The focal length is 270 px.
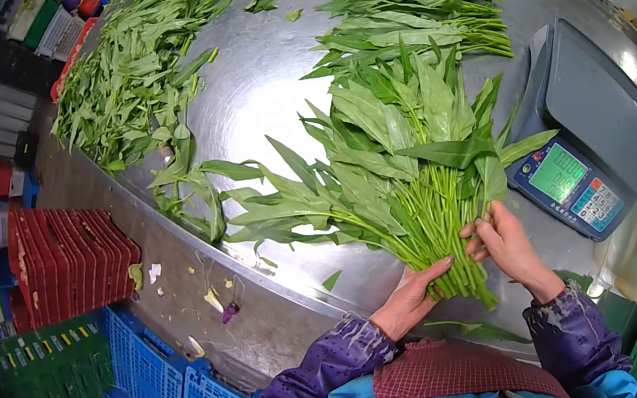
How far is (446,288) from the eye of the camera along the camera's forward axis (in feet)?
1.101

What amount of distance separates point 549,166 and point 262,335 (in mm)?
1370

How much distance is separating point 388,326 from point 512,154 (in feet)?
1.035

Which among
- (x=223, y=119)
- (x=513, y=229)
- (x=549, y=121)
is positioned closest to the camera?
(x=513, y=229)

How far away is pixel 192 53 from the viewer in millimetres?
521

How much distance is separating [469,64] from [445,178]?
0.846 feet

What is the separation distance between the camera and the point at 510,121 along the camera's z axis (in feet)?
1.221

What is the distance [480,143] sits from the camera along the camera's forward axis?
0.316 m

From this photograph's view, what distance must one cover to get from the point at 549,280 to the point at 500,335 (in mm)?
229

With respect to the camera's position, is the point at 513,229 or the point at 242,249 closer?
the point at 513,229

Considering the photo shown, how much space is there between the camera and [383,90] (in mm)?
365

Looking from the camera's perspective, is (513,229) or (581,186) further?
(581,186)

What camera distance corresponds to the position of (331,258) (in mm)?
437

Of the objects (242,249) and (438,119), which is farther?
(242,249)

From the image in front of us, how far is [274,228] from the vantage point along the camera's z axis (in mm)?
447

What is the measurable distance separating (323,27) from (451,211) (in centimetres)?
41.7

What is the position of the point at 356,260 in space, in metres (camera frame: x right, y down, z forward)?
(0.061, 0.100, 0.427)

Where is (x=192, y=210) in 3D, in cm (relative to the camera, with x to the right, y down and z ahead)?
(-25.2, 2.2, 49.2)

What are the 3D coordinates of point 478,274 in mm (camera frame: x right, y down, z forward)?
(224, 110, 320)

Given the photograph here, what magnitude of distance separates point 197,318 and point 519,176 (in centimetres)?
157.0

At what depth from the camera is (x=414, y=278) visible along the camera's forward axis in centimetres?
33.0

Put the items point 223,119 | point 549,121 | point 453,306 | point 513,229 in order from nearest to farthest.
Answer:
point 513,229
point 549,121
point 453,306
point 223,119

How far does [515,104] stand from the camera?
377 millimetres
